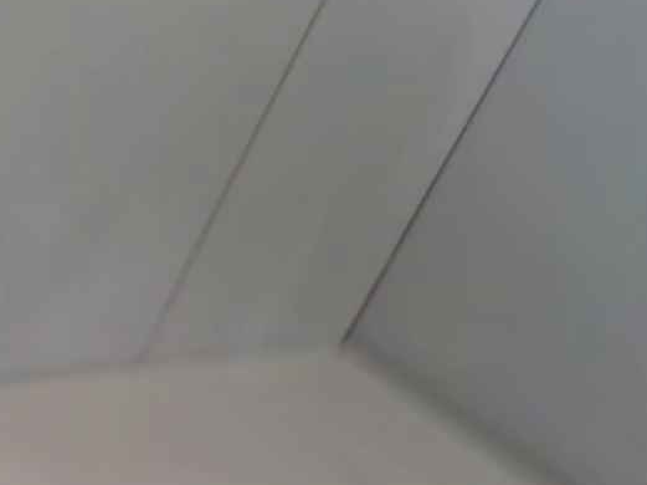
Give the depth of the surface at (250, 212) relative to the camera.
It's about 645 mm away.
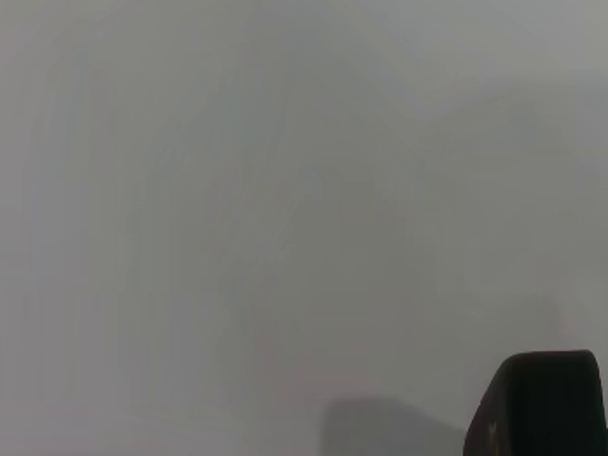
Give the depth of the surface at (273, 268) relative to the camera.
It's about 285 mm away.
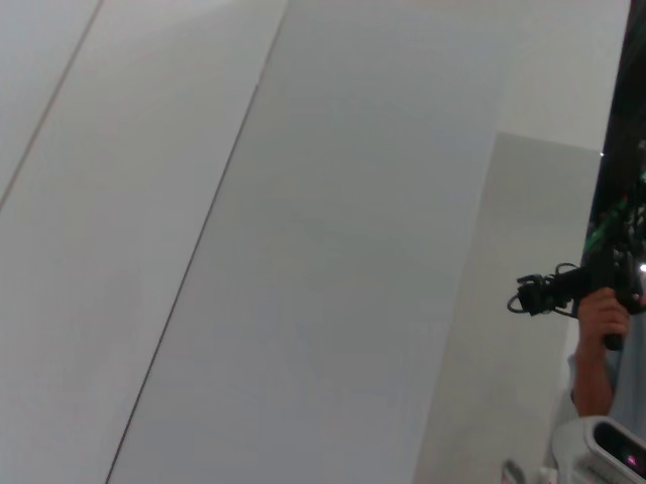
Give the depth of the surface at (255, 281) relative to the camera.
It's about 871 mm away.
